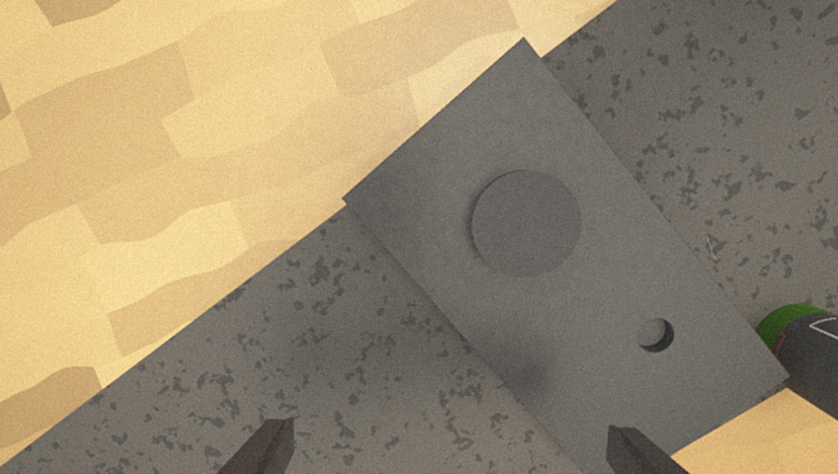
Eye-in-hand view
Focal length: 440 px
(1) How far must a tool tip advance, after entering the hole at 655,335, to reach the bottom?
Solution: about 8 mm
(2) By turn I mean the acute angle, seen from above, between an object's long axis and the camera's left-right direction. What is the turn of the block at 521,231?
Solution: about 49°
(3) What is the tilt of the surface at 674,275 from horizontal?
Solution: about 0°
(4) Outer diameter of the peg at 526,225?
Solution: about 48 mm
